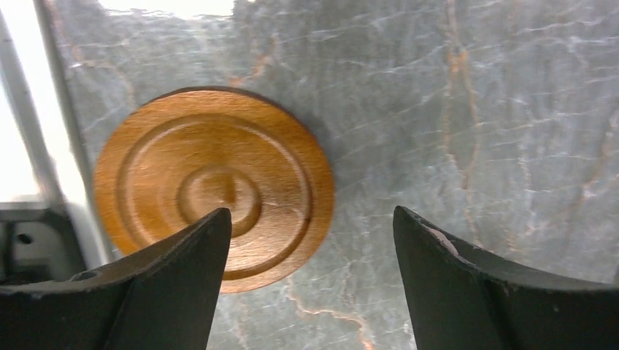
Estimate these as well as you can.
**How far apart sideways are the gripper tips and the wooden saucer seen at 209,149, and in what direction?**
4.4 cm left

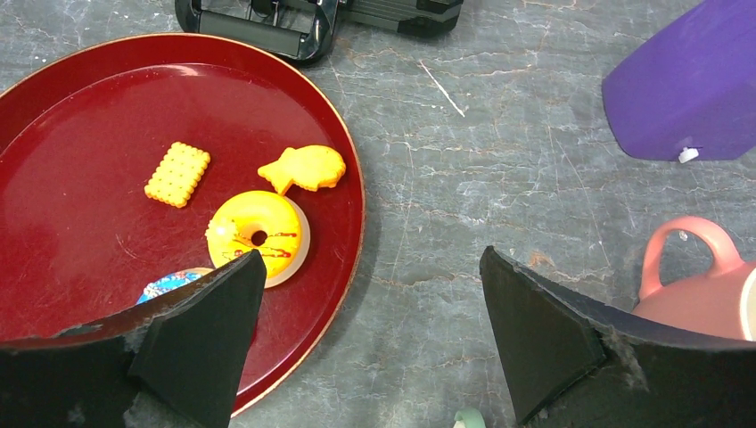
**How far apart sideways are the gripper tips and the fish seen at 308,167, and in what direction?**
4.9 cm left

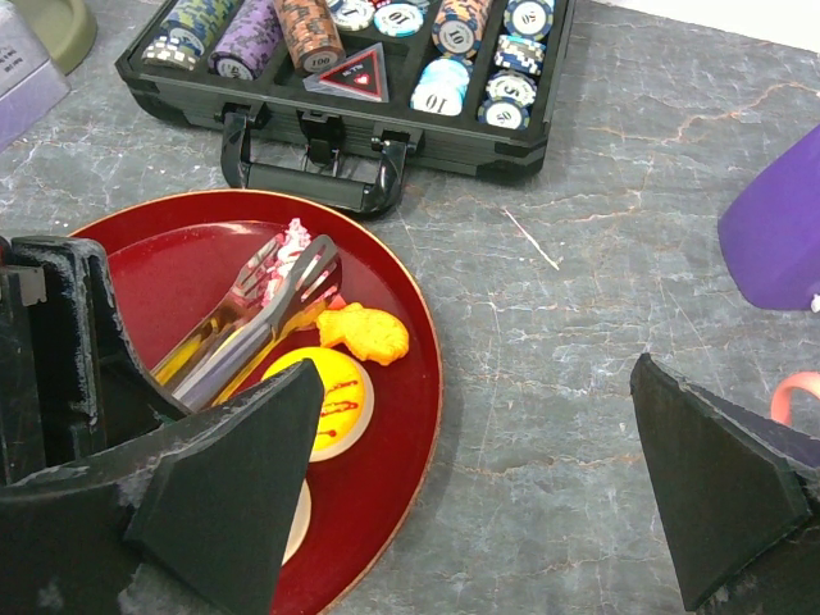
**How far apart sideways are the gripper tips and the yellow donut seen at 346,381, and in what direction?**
7.7 cm left

